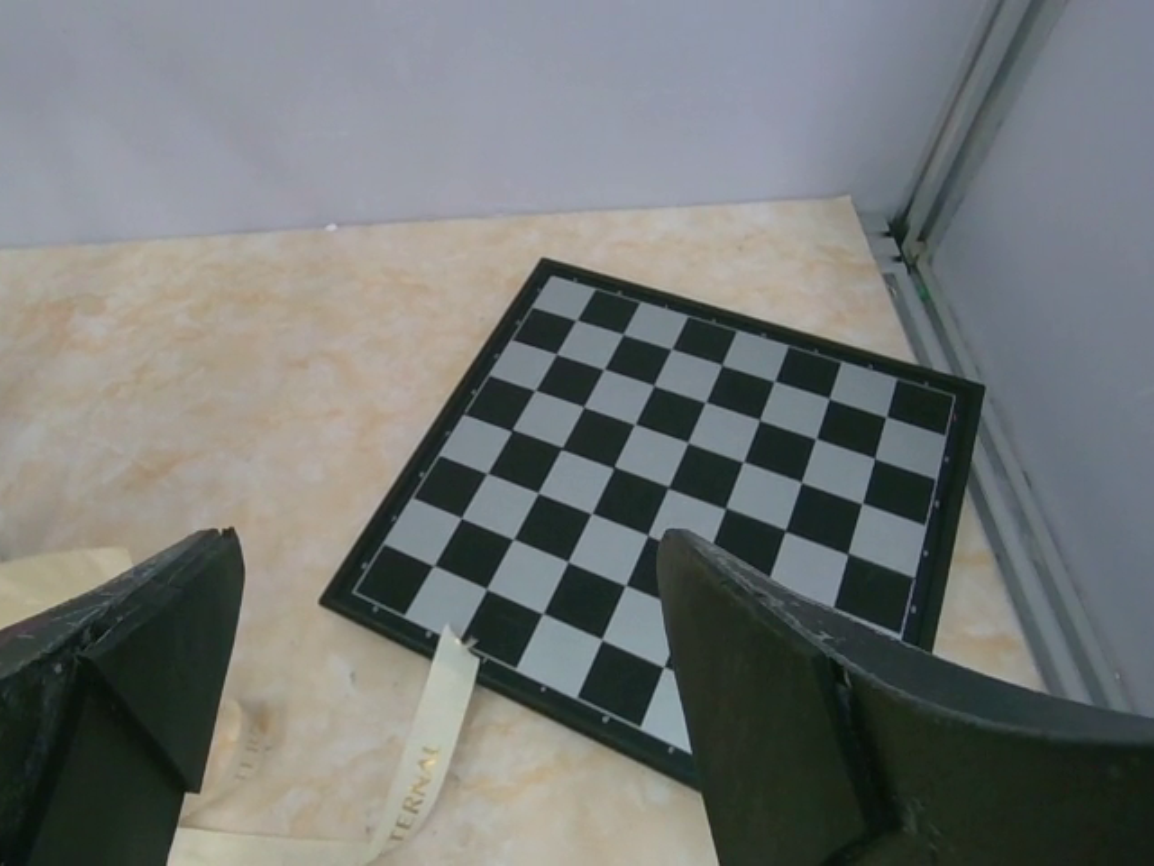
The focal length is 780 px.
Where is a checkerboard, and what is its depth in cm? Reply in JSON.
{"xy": [651, 415], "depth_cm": 51.4}
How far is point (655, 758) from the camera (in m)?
0.40
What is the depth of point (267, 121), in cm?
61.0
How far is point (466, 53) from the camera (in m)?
0.56
